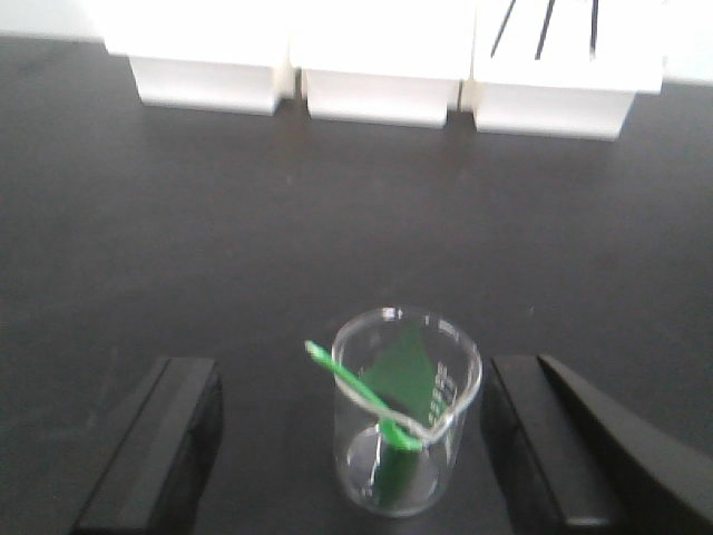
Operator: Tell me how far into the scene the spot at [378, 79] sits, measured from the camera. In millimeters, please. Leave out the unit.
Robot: 491
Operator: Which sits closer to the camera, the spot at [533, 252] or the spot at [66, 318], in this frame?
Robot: spot at [66, 318]
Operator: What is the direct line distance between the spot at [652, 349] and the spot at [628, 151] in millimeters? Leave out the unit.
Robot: 264
